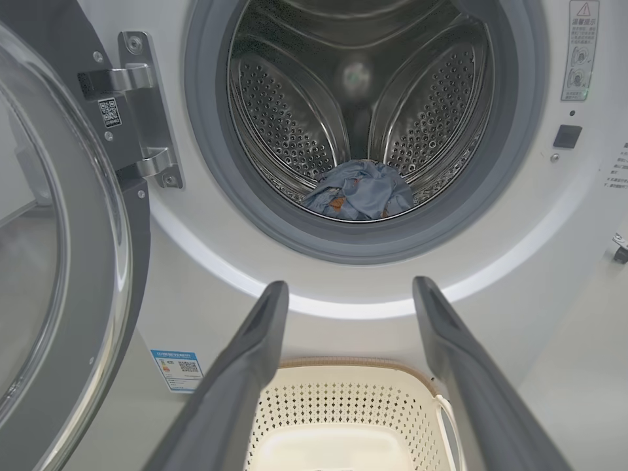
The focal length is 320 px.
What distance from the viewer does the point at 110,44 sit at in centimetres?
24.4

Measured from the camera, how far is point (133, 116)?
274 millimetres

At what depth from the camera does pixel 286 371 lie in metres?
0.427

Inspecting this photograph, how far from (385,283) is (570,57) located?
0.908 feet

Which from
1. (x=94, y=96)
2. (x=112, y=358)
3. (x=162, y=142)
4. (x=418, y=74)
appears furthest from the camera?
(x=418, y=74)

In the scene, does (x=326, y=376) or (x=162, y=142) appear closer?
(x=162, y=142)

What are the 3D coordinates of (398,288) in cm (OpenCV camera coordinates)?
(10.3, 6.5, 37.8)

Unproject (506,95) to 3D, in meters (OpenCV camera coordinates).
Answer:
(0.167, -0.122, 0.256)

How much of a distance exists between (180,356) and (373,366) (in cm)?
26.3

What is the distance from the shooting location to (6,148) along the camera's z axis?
162 millimetres

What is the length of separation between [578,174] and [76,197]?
396mm

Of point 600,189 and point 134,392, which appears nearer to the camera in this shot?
point 600,189

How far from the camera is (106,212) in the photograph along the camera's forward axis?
0.171 metres

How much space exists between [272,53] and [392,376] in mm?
529

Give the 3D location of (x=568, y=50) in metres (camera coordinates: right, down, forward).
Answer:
(0.200, -0.146, 0.222)

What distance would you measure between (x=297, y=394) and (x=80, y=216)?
35.8cm

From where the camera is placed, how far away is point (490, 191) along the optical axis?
0.968 feet

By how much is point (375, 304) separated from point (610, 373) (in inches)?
20.84

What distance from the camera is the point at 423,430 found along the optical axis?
39.8 centimetres

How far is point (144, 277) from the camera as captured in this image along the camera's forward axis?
0.961ft

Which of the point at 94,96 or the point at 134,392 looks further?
the point at 134,392

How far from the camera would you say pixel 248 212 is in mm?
328

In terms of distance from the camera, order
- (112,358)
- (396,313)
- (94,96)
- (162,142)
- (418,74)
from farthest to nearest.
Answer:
(418,74) → (396,313) → (162,142) → (94,96) → (112,358)
